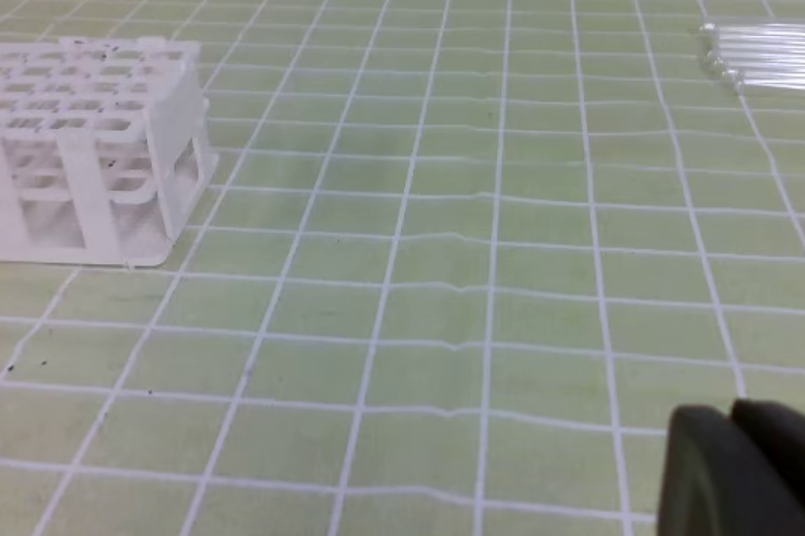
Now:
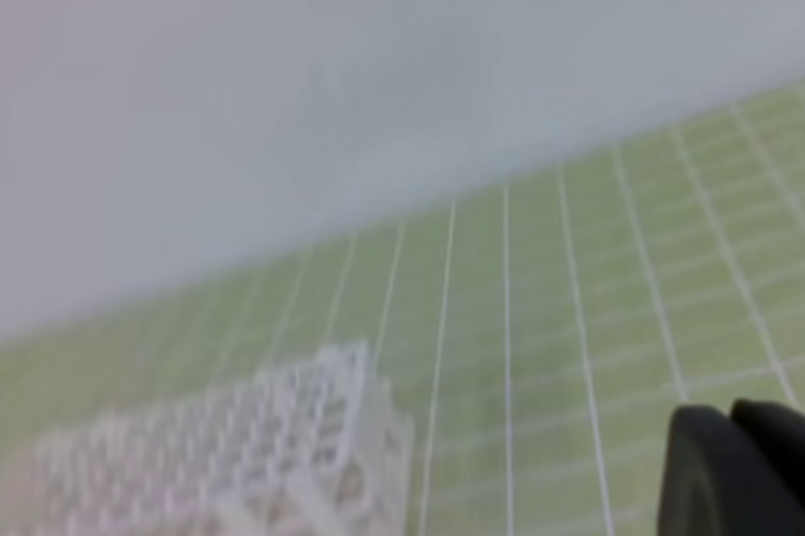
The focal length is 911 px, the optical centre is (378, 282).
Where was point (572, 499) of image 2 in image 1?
[357, 261]
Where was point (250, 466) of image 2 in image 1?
[22, 114]
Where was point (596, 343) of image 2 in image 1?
[431, 143]
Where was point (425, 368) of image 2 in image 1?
[249, 117]
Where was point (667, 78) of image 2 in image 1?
out of view
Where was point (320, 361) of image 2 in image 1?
[141, 46]
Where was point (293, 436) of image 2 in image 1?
[84, 101]
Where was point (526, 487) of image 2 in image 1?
[315, 241]
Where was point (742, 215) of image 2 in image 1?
[607, 80]
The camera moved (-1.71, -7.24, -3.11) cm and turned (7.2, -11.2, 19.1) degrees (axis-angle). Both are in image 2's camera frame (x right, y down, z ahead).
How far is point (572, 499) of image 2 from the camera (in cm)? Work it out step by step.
Match in image 1: (357, 261)
Lens distortion: small
Without the rotation = (357, 261) rotated by (-7.2, 11.2, -19.1) degrees = (547, 353)
Shift in y = 353 - 499 = -146 px
Pixels from centre = 353 - 282 = 71 px
Depth = (focal length * move down - pixels from centre * move ahead) / shift = (911 * (-7.24) - 71 * (-3.11)) / (-146) = (-6595.64 - (-220.81)) / (-146) = -6374.83 / (-146) = 43.7 cm
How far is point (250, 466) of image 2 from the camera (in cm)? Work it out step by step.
Match in image 1: (22, 114)
Lens distortion: small
Without the rotation = (22, 114) rotated by (-7.2, 11.2, -19.1) degrees = (200, 324)
Shift in y = 324 - 466 = -142 px
Pixels from centre = 324 - 282 = 42 px
Depth = (focal length * move down - pixels from centre * move ahead) / shift = (911 * (-7.24) - 42 * (-3.11)) / (-142) = (-6595.64 - (-130.62)) / (-142) = -6465.02 / (-142) = 45.5 cm
